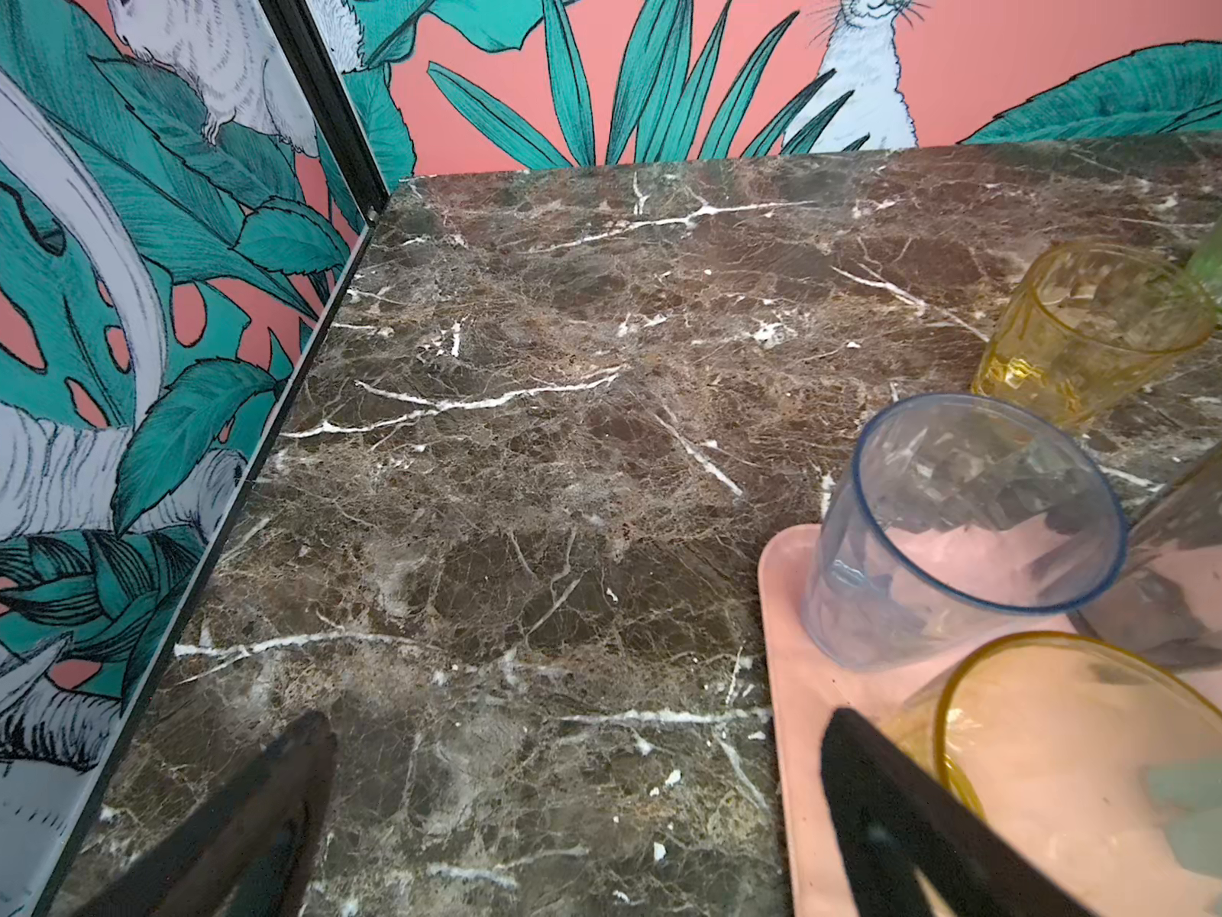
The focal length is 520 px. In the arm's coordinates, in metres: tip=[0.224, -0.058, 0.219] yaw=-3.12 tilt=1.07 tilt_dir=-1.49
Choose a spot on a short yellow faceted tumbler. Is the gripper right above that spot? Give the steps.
Short yellow faceted tumbler: at (1063, 335)
Where the gripper would land: (610, 795)
Offset right in the image ≈ 0.263 m
Offset up in the image ≈ 0.193 m
Image right, in the arm's axes = (cos(yaw), sin(yaw)) = (cos(-3.12), sin(-3.12)) = (-1.000, -0.022)
Image up, in the arm's axes = (-sin(yaw), cos(yaw)) = (0.022, -1.000)
Move = offset right × image right + offset up × image up = 0.263 × (-1.000, -0.022) + 0.193 × (0.022, -1.000) = (-0.259, -0.199) m
New position = tip + move = (0.224, -0.058) + (-0.259, -0.199) = (-0.035, -0.257) m
Length of the move = √((-0.259)² + (-0.199)²) = 0.327 m
Lined up (within 0.02 m)? 0.327 ≥ 0.02, so no
